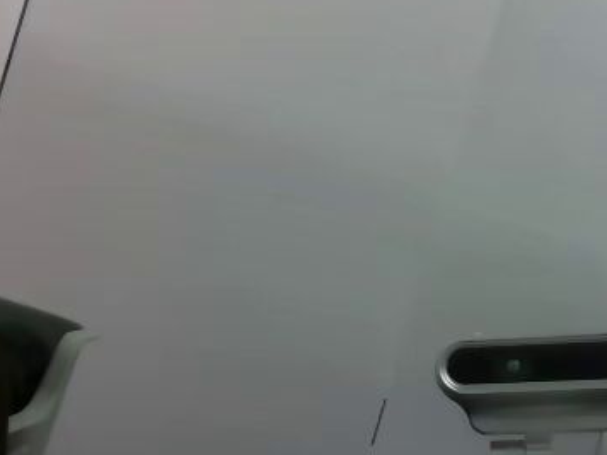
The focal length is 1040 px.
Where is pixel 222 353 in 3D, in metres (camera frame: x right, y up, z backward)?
(-0.070, -0.110, -0.903)

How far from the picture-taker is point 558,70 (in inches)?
37.03

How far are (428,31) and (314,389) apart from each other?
0.335 meters

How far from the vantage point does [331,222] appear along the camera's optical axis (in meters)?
0.915

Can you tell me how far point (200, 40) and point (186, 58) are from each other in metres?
0.020

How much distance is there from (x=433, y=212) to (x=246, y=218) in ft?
0.547

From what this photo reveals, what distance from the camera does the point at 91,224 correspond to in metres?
0.898

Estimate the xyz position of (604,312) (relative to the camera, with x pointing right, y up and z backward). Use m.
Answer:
(0.274, -0.078, -0.933)

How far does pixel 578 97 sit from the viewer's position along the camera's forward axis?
0.940m

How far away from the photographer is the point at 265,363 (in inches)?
35.64

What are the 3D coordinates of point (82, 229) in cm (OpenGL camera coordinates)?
(-18.7, -0.2, -89.7)

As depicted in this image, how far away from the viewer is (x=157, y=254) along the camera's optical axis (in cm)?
90.1

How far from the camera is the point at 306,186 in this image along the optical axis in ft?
3.002

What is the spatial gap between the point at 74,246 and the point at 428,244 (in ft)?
1.005

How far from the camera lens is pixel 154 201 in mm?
904

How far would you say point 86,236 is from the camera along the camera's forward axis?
35.30 inches

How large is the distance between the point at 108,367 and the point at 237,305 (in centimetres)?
12.1

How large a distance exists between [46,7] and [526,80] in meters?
0.423
